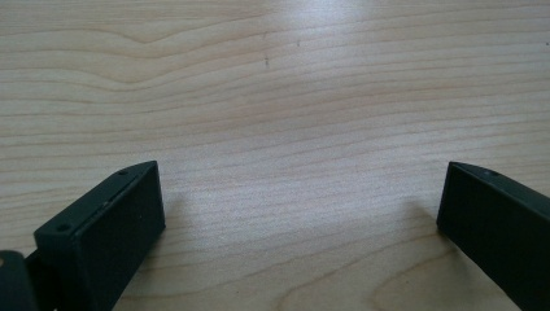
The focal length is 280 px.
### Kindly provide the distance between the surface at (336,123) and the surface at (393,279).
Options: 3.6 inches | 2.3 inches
2.3 inches

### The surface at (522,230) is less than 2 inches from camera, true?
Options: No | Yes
No

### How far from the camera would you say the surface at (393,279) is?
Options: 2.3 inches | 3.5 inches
3.5 inches

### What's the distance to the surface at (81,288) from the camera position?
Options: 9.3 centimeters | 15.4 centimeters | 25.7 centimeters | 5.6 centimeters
5.6 centimeters

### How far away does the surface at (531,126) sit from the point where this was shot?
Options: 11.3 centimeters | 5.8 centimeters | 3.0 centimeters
11.3 centimeters

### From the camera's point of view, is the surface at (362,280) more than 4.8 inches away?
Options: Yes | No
No

